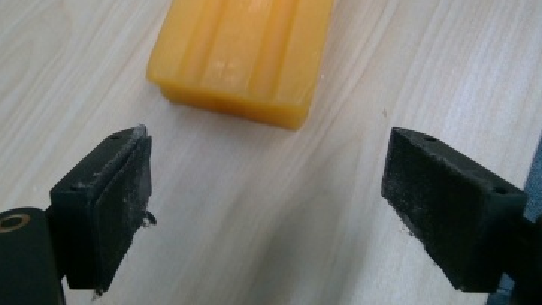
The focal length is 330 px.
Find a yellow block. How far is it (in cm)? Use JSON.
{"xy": [235, 62], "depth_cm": 13.4}
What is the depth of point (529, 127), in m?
0.143
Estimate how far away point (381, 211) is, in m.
0.139
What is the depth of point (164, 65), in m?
0.137
